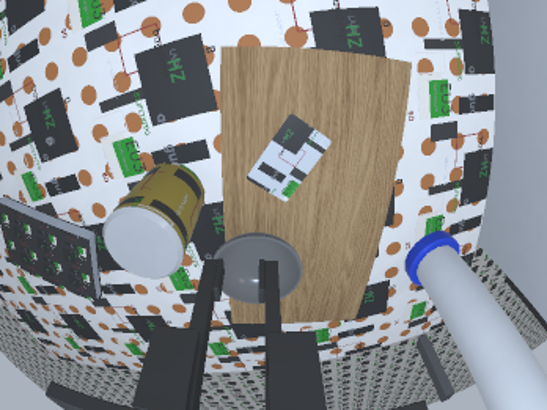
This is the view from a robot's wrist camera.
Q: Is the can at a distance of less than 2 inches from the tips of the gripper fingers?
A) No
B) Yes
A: A
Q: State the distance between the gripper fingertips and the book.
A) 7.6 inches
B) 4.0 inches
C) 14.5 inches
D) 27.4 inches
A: C
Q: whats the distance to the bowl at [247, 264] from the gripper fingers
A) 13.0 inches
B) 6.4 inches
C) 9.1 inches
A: C
